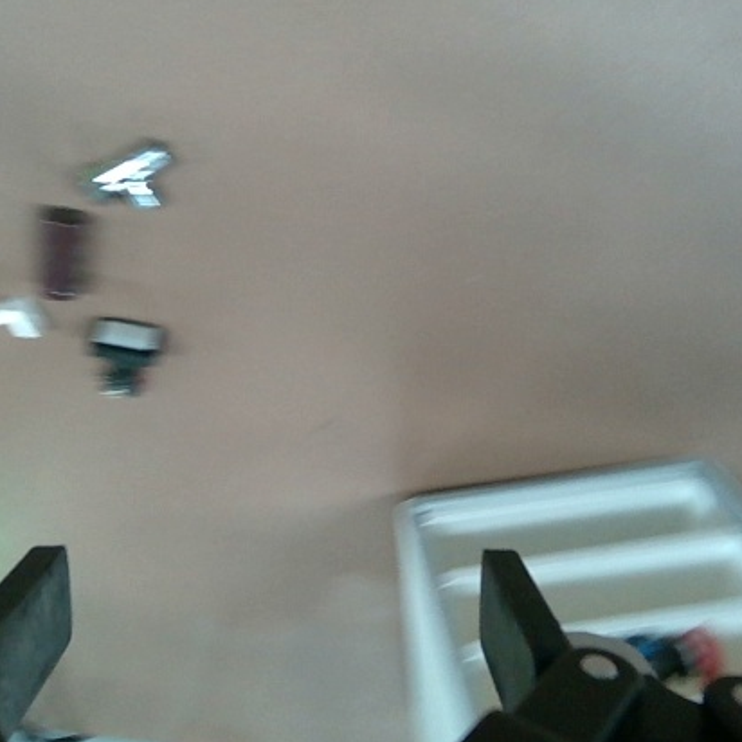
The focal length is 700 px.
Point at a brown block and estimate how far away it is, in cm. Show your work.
Location: (63, 253)
Endpoints: (63, 300), (66, 208)
Size in pixels = √((66 − 63)² + (300 − 208)²) = 92 px
True size ≈ 6.5 cm
Distance = focal length × true size ÷ size in pixels = 700 × 6.5 ÷ 92 = 49.5 cm
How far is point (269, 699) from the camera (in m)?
0.785
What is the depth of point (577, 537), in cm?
65.6
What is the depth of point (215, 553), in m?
0.665
